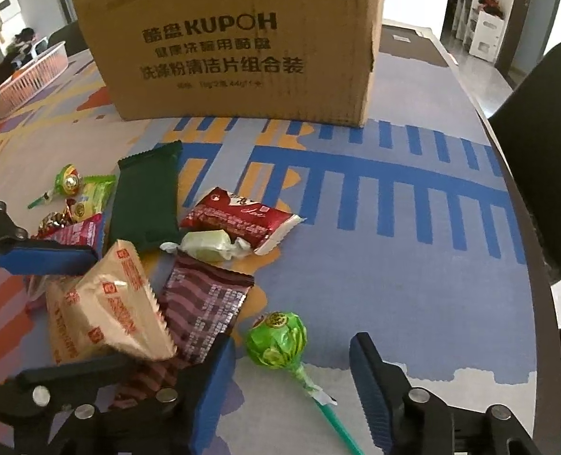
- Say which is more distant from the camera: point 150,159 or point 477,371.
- Point 150,159
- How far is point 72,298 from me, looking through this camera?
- Roughly 9.9 centimeters
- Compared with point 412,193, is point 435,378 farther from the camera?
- No
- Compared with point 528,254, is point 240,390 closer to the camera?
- Yes
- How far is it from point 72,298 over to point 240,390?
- Roughly 8.5 centimeters
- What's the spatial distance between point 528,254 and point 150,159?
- Roughly 26.8 centimeters
